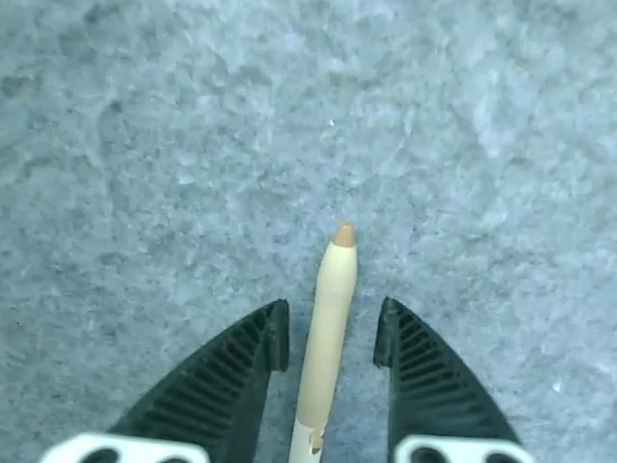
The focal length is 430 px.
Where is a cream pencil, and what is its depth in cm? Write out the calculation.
Pixel: (328, 309)
Endpoints: (307, 341), (342, 347)
Size in the image = √((342 − 307)² + (347 − 341)²) = 36 px
Actual size ≈ 1.1 cm
Distance from the camera = focal length × actual size ÷ size in the image = 430 × 1.1 ÷ 36 = 13.1 cm
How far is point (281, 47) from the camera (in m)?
0.11
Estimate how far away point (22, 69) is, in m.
0.11
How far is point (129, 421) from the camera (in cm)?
7.9
